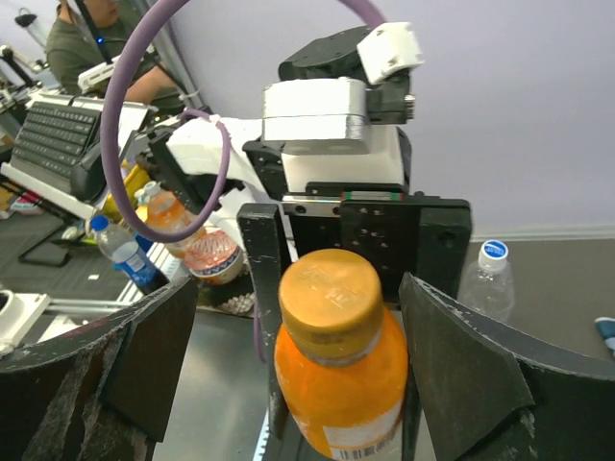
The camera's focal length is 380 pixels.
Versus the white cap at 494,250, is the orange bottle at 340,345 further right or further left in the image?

Left.

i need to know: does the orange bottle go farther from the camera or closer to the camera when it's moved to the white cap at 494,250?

Farther.

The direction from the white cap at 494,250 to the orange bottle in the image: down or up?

Down.

